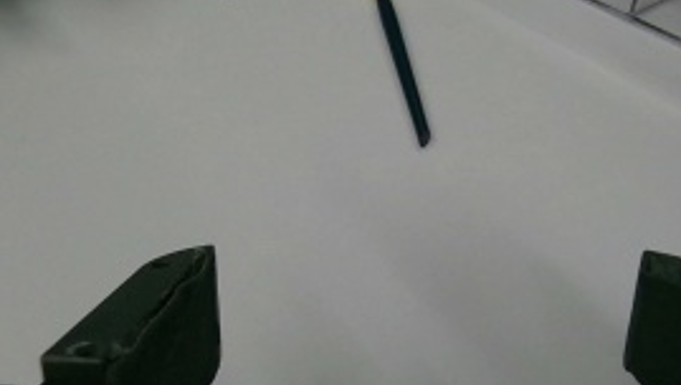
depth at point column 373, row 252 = 17.6 cm
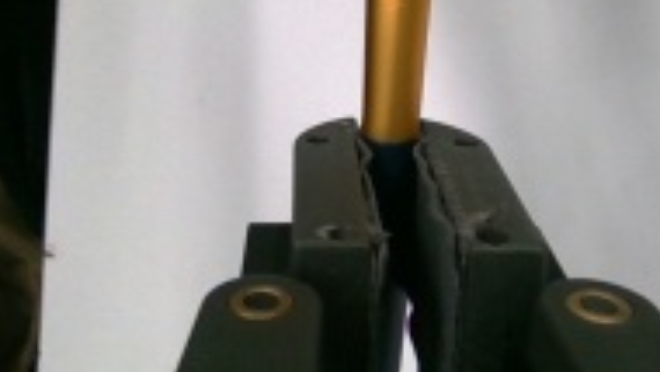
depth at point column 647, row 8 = 19.9 cm
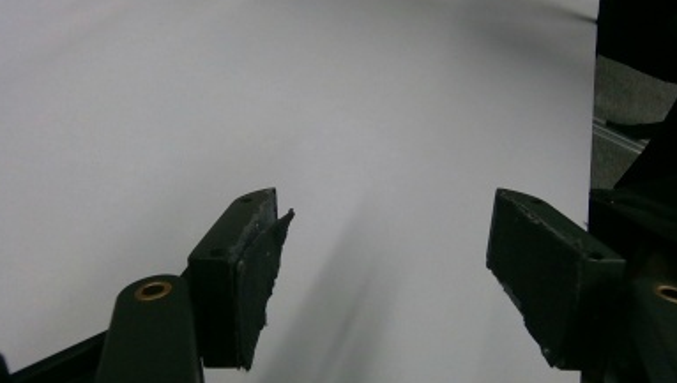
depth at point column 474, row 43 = 30.4 cm
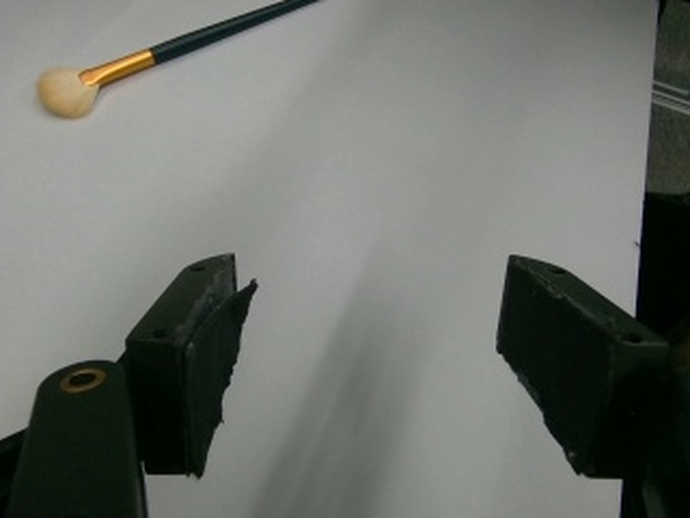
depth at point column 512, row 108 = 24.6 cm
